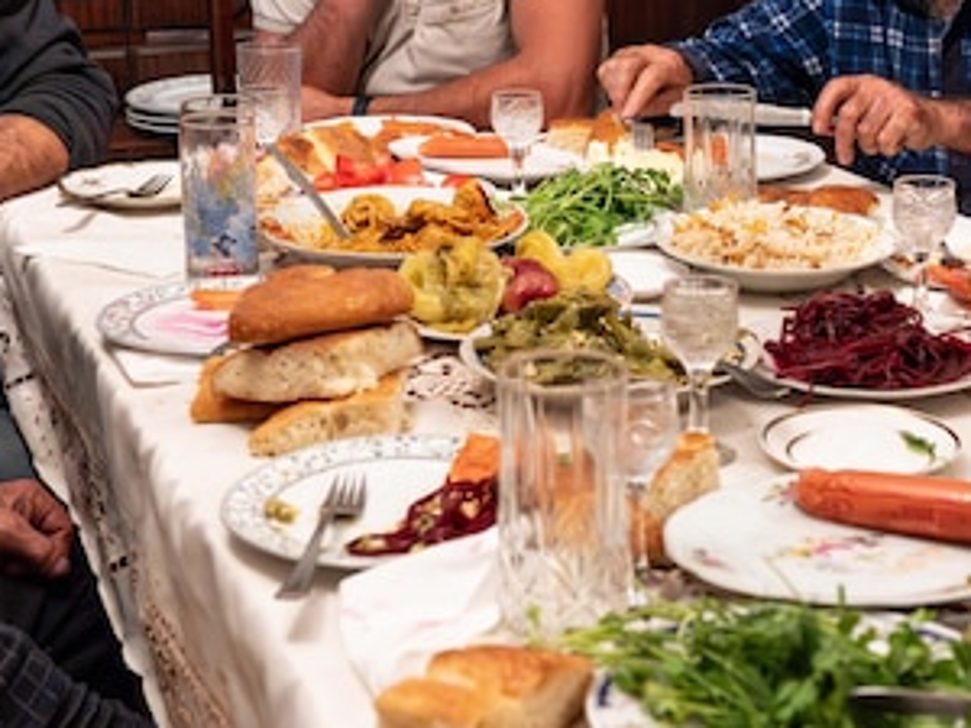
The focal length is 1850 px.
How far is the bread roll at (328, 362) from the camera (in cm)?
157.6
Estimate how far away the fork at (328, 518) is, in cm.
131.3
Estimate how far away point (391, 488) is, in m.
1.40
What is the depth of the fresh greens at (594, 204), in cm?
218.6
